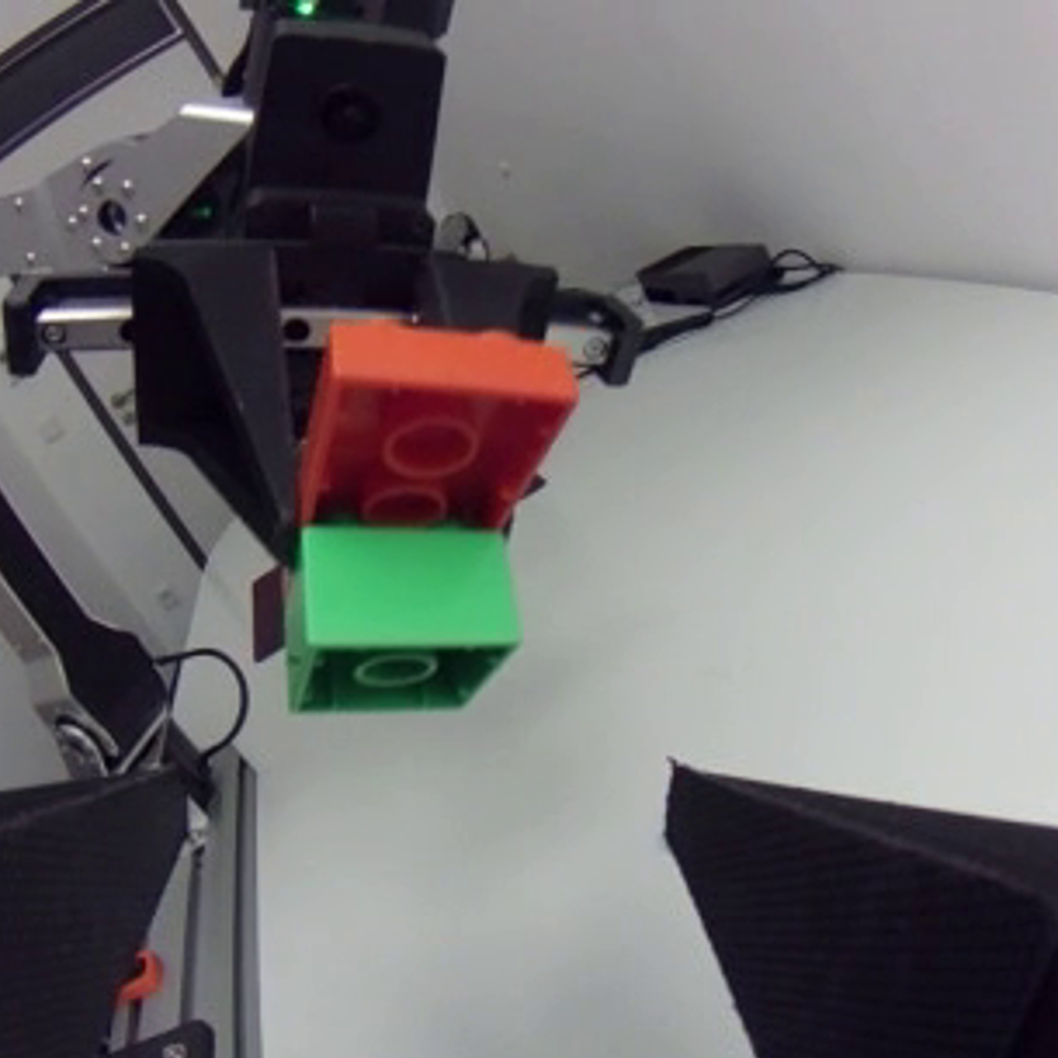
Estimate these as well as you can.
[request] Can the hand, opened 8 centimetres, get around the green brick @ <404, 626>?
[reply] Yes.
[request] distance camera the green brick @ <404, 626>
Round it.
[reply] Approx. 0.11 metres.
